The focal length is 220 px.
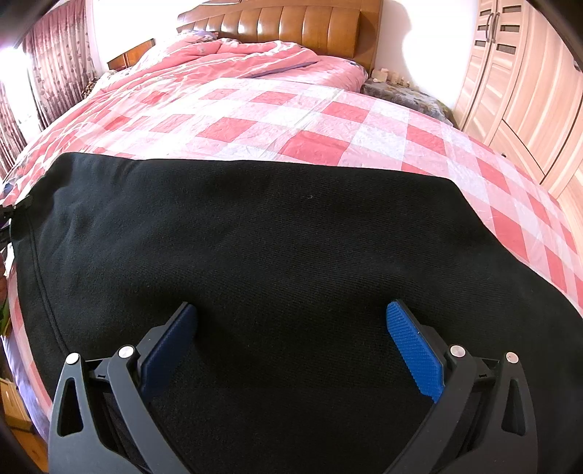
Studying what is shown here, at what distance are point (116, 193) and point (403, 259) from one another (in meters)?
0.24

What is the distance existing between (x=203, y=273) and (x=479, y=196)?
26.3 centimetres

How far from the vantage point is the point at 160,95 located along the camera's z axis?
37.7 cm

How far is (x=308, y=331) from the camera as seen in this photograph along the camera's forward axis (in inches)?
4.00

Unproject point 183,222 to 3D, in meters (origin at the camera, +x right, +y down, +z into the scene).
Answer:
(-0.072, -0.013, 0.136)

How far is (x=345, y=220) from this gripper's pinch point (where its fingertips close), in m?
0.06

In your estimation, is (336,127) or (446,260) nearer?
(446,260)

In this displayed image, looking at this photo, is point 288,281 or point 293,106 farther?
point 293,106

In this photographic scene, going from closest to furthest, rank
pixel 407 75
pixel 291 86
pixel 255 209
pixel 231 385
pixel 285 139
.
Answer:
pixel 231 385
pixel 255 209
pixel 285 139
pixel 291 86
pixel 407 75

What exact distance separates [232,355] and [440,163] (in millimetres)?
262

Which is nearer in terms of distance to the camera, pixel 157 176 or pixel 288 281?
pixel 288 281

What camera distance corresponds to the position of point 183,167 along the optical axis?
0.526ft

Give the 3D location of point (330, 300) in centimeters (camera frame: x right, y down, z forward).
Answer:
(1.9, 2.9, 10.8)

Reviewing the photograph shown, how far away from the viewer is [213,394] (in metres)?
0.08

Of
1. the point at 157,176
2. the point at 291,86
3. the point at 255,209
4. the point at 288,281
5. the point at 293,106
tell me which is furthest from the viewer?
the point at 291,86

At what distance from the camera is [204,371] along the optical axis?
91 millimetres

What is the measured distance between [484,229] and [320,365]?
0.522 feet

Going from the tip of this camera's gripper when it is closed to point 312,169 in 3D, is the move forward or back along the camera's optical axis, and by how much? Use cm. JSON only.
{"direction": "forward", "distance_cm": 2.5}

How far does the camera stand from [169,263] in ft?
0.39

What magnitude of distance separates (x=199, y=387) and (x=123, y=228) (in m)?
0.13

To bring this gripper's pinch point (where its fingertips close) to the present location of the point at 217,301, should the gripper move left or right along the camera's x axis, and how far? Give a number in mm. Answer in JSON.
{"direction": "left", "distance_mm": 40}

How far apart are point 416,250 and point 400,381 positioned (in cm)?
7.7

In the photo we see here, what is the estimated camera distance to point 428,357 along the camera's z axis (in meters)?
0.06

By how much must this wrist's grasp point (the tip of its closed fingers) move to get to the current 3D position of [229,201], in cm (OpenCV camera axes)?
(-4.3, -6.3, 1.5)

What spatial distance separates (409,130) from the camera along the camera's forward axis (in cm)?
23.8

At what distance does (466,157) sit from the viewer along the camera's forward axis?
21.5cm

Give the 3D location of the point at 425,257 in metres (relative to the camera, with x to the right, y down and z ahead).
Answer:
(0.081, 0.010, 0.120)
